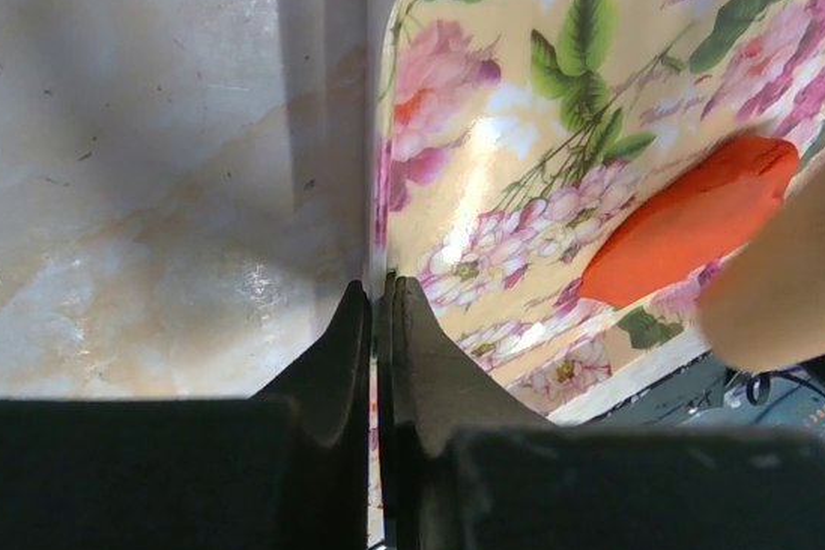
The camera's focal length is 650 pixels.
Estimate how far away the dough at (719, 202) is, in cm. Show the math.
Actual size ≈ 7.9 cm
Endpoints: (595, 299), (794, 145)
Size in pixels = sqrt((794 - 595)^2 + (299 - 145)^2) = 252 px
Distance = focal length * actual size / size in pixels = 650 * 7.9 / 252 = 20.4 cm
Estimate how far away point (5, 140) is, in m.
0.087
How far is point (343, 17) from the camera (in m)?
0.103
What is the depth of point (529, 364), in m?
0.240
